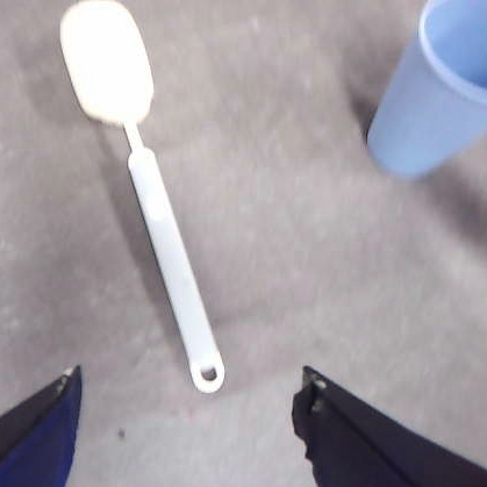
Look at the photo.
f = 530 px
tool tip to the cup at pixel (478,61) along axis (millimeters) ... 262
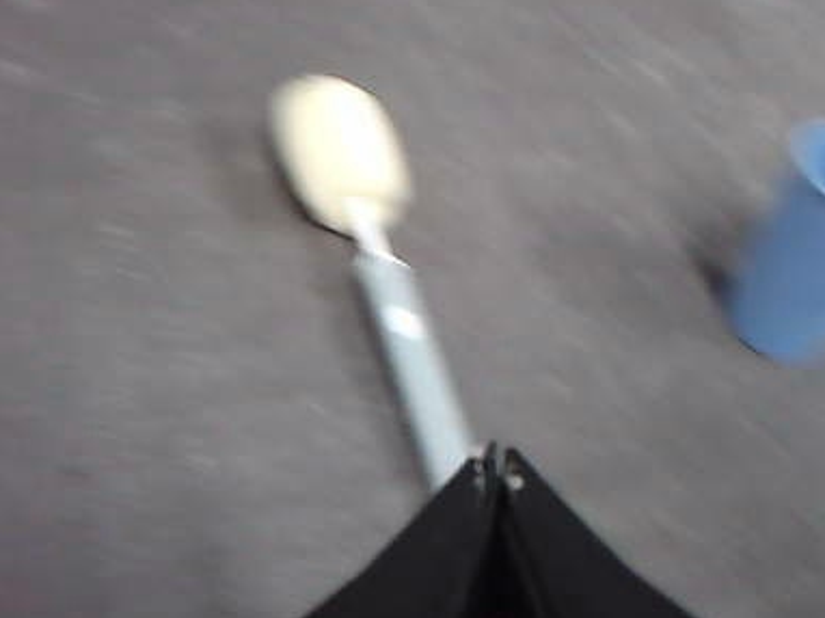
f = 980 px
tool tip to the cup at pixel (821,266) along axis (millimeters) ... 328
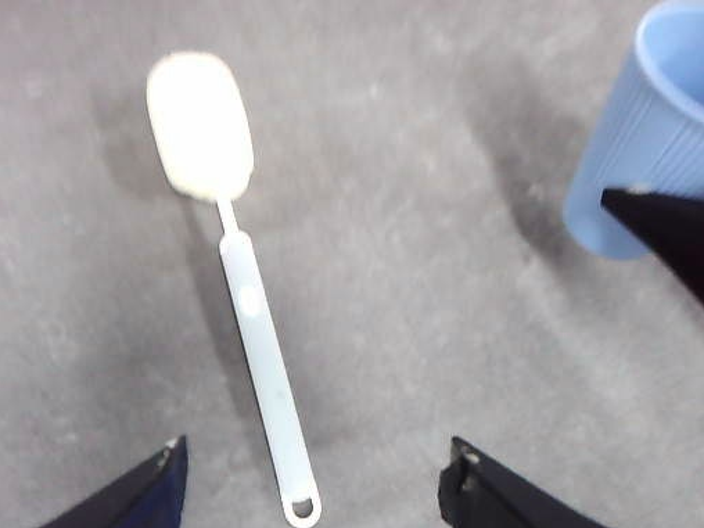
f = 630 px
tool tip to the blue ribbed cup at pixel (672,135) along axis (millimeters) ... 173
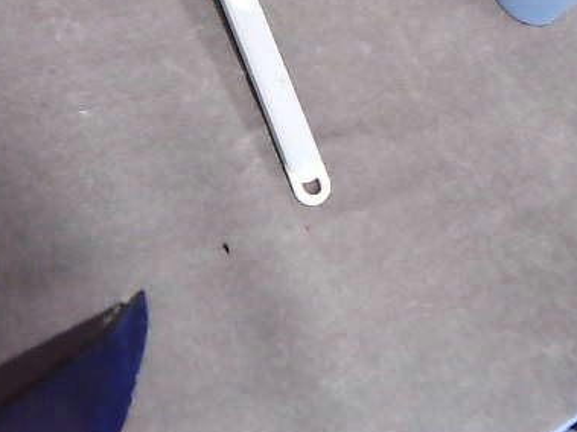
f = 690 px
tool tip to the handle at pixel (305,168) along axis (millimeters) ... 223
